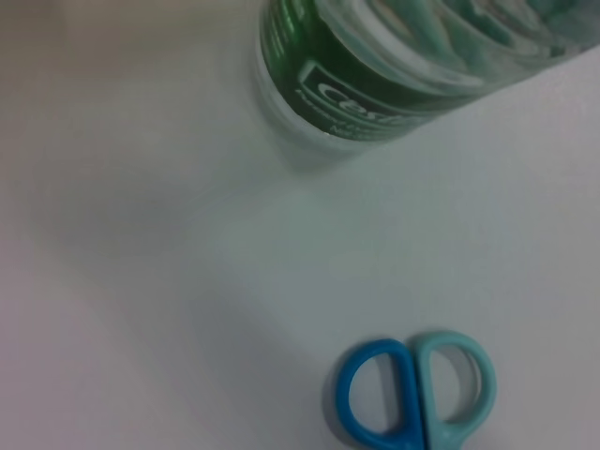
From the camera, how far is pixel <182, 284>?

18.0 cm

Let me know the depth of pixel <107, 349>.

17.5 cm

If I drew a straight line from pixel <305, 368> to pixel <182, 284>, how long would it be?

4.8 cm

